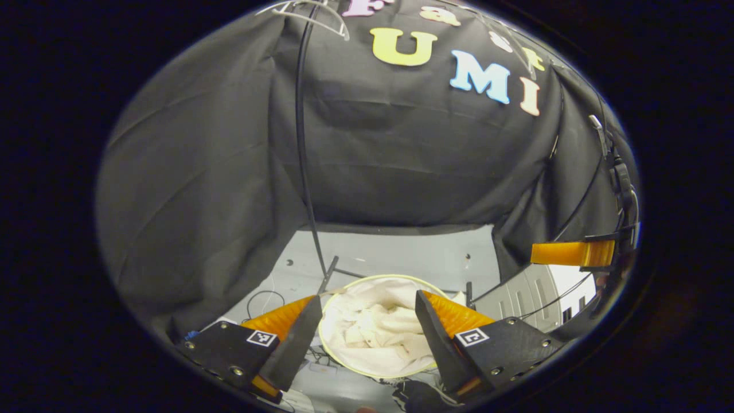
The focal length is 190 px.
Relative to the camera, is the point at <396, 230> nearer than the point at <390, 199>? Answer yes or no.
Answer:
no
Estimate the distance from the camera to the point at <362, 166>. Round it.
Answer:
approx. 0.97 meters
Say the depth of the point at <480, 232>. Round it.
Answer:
approx. 1.27 meters
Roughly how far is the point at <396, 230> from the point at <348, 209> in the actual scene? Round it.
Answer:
approx. 0.41 meters
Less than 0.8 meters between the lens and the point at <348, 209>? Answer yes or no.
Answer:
no
